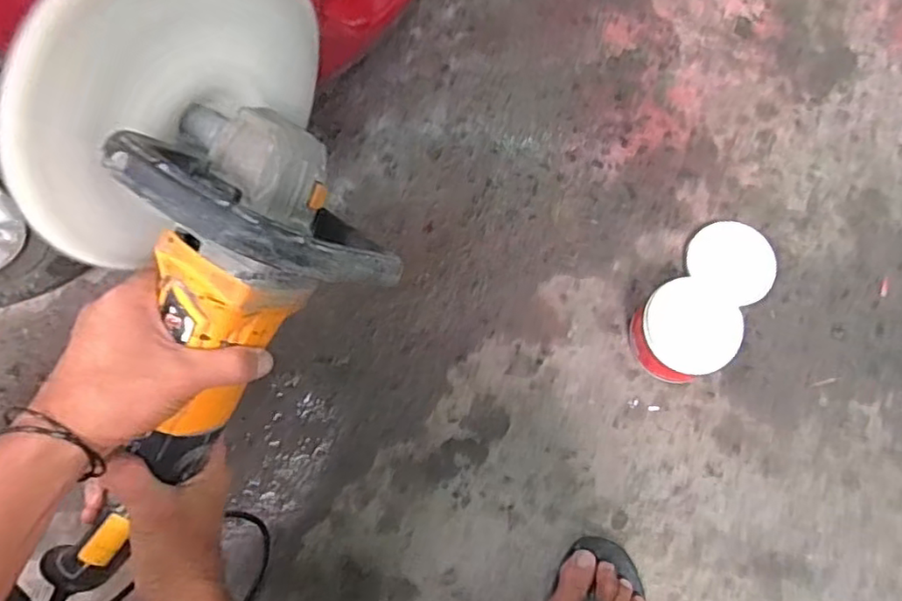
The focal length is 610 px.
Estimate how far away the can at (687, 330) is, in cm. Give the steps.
Opposite edges: (629, 330), (744, 330)
Physical size ≈ 13.3 cm
Size in the image = 744 - 629 = 115 px
Depth = focal length × physical size / size in the image = 610 × 13.3 / 115 = 70.5 cm
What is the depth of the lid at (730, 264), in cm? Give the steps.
Opposite edges: (693, 235), (773, 285)
Physical size ≈ 11.8 cm
Size in the image = √((773 - 693)² + (285 - 235)²) = 94 px
Depth = focal length × physical size / size in the image = 610 × 11.8 / 94 = 76.6 cm
